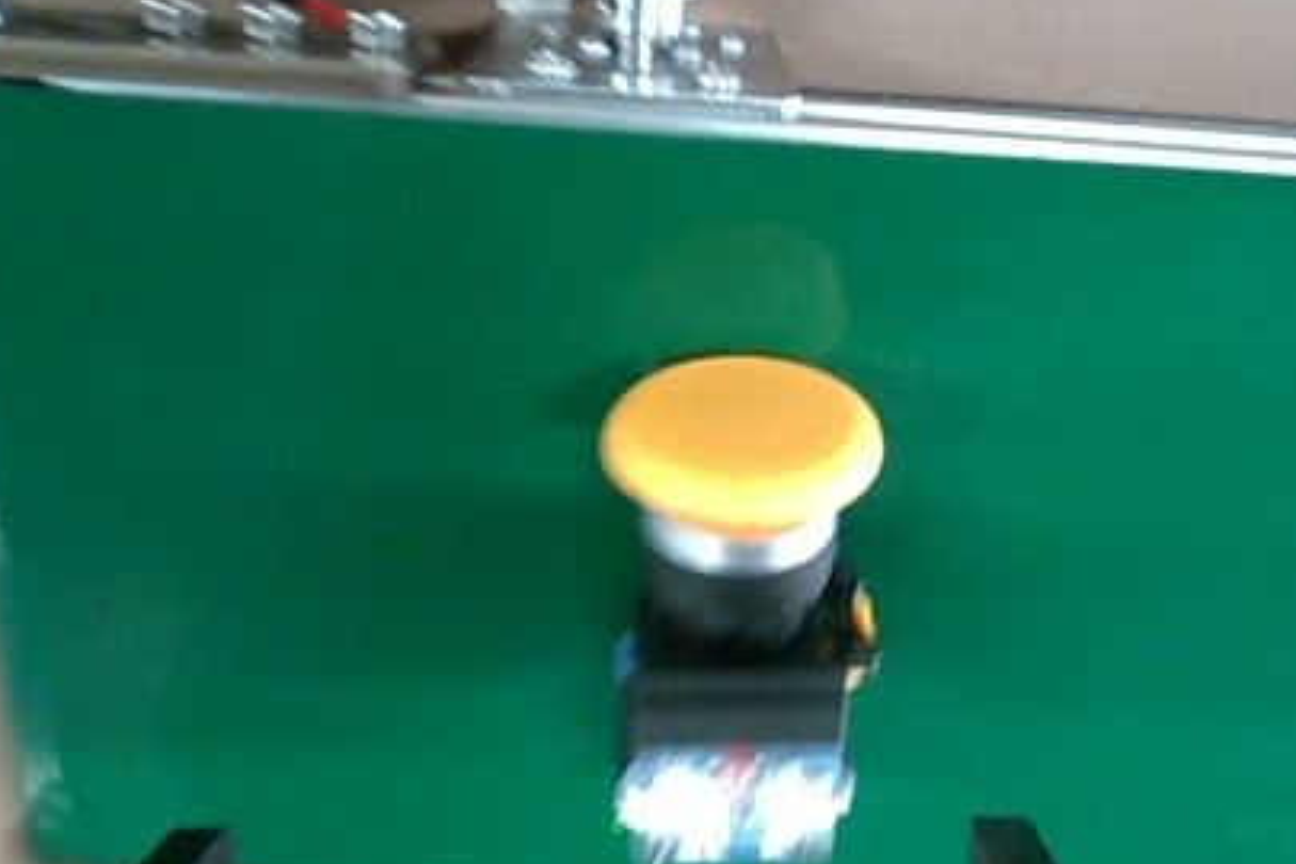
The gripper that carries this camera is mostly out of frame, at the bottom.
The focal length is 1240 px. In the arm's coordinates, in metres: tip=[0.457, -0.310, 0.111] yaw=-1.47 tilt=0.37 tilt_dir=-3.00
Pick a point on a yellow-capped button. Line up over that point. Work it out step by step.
Yellow-capped button: pixel (740, 577)
Where the gripper would land: (617, 700)
Offset right in the picture ~ 0.019 m
Offset up in the picture ~ 0.021 m
Picture right, in the arm's axes = (cos(yaw), sin(yaw)) = (cos(-1.47), sin(-1.47)) = (0.101, -0.995)
Picture up, in the arm's axes = (-sin(yaw), cos(yaw)) = (0.995, 0.101)
Move = offset right * picture right + offset up * picture up = 0.019 * (0.101, -0.995) + 0.021 * (0.995, 0.101) = (0.023, -0.017) m
Target = tip + move = (0.457, -0.310) + (0.023, -0.017) = (0.480, -0.327) m
Length of the move = sqrt(0.023**2 + (-0.017)**2) = 0.029 m
Already lined up (within 0.02 m)? 0.029 >= 0.02, so no
